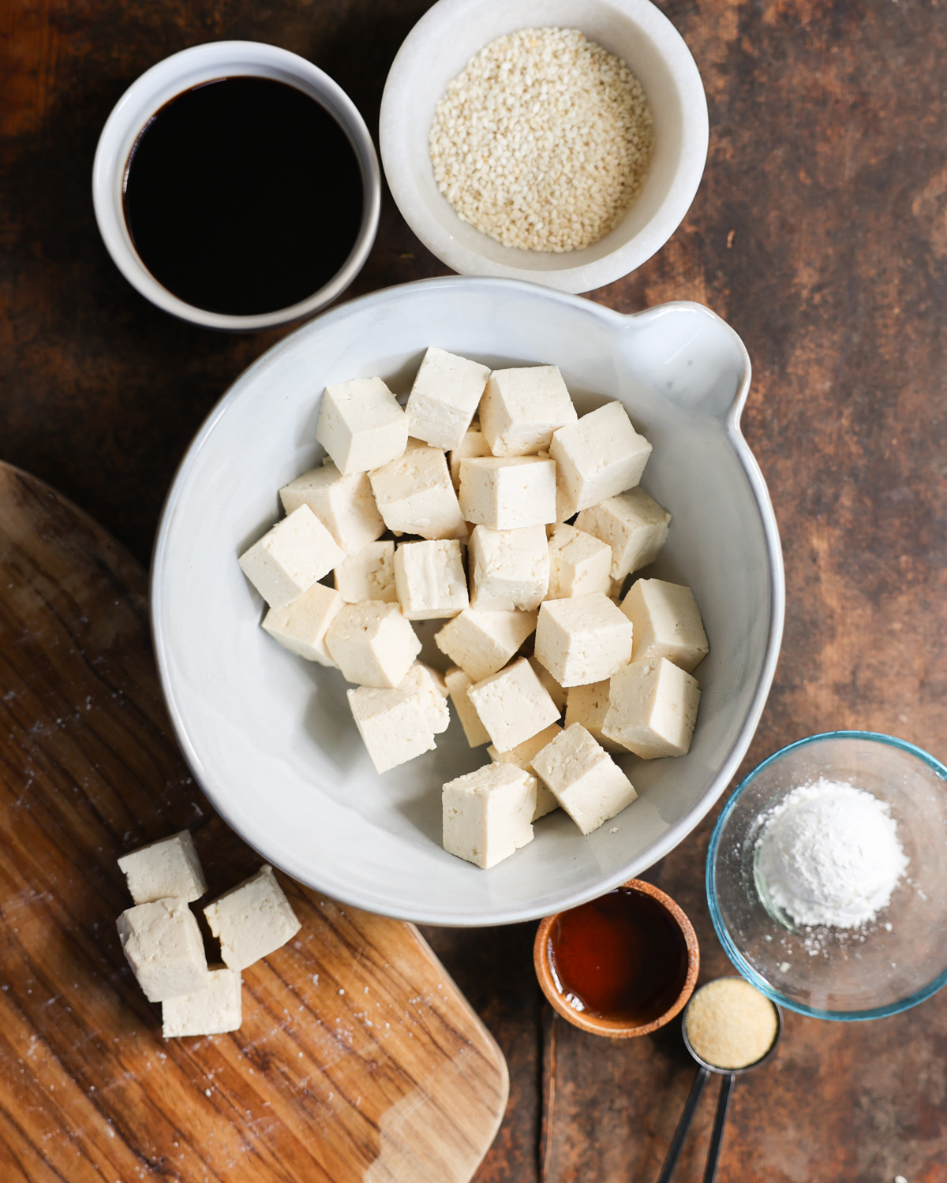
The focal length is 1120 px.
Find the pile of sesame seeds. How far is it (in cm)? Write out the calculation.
Location: (544, 139)
Edge pixels: (496, 239), (589, 40)
Apparent size = sqrt((589 - 496)^2 + (239 - 40)^2) = 220 px
Physical size: about 7.4 cm
Depth = focal length * physical size / apparent size = 1120 * 7.4 / 220 = 37.7 cm
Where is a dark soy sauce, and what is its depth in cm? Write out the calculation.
Location: (243, 196)
Edge pixels: (127, 168), (359, 222)
Apparent size = sqrt((359 - 127)^2 + (222 - 168)^2) = 238 px
Physical size: about 7.9 cm
Depth = focal length * physical size / apparent size = 1120 * 7.9 / 238 = 37.2 cm
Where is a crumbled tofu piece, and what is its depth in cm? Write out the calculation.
Location: (584, 778)
Edge pixels: (553, 740), (613, 816)
Apparent size = sqrt((613 - 553)^2 + (816 - 740)^2) = 97 px
Physical size: about 3.0 cm
Depth = focal length * physical size / apparent size = 1120 * 3.0 / 97 = 34.6 cm
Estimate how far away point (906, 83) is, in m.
0.403
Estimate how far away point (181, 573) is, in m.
0.331
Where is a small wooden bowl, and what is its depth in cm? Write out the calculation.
Location: (619, 1024)
Edge pixels: (549, 1000), (696, 944)
Apparent size = sqrt((696 - 549)^2 + (1000 - 944)^2) = 157 px
Physical size: about 5.4 cm
Depth = focal length * physical size / apparent size = 1120 * 5.4 / 157 = 38.5 cm
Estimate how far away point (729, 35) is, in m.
0.399
